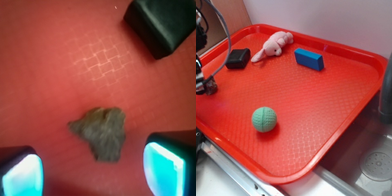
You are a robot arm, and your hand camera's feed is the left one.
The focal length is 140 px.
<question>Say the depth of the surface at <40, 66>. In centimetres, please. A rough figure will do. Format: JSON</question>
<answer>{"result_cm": 10}</answer>
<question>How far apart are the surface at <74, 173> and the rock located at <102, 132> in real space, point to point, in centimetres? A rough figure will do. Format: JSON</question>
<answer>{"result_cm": 6}</answer>
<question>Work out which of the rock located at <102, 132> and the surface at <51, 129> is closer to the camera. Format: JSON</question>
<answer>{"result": "rock located at <102, 132>"}</answer>
